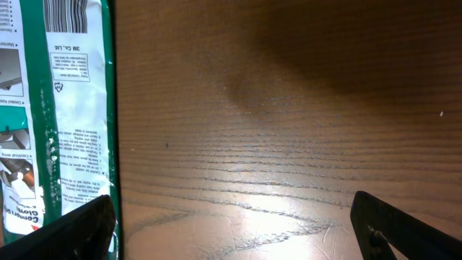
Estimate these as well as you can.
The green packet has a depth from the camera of 20 cm.
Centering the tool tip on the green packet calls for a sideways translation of 15 cm to the left.
